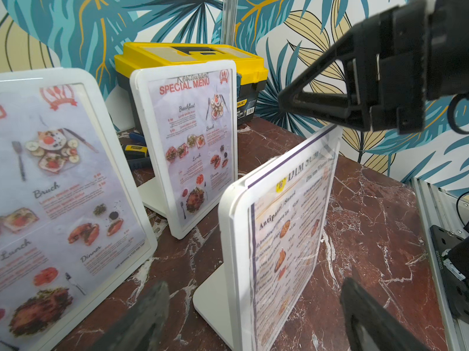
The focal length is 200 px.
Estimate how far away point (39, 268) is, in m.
0.172
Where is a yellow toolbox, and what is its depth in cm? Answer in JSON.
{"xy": [142, 55], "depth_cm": 35.9}
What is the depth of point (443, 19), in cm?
11.6
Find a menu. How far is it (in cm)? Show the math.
Pixel: (58, 232)
Edge pixels: (61, 85), (61, 318)
Apparent span = 318 − 85 = 233 px
Physical span ≈ 20.8 cm
Distance = focal length × physical span ÷ apparent span = 200 × 20.8 ÷ 233 = 17.9 cm
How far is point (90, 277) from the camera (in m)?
0.212
